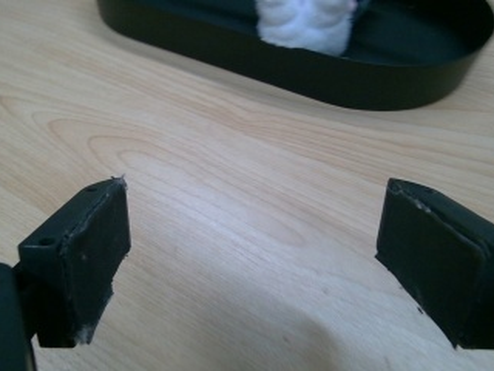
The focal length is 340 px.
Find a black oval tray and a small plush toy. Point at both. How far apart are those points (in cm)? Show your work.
Black oval tray: pixel (419, 40), depth ≈ 24.0 cm
Small plush toy: pixel (300, 23), depth ≈ 18.1 cm
Difference in the image plane ≈ 10.0 cm
Depth difference = 24.0 - 18.1 = 5.9 cm
Total distance = √(difference in the image plane² + depth difference²) = √(10.0² + 5.9²) = 11.6 cm
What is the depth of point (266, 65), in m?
0.203
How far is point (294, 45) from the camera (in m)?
0.186
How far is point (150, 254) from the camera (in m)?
0.140
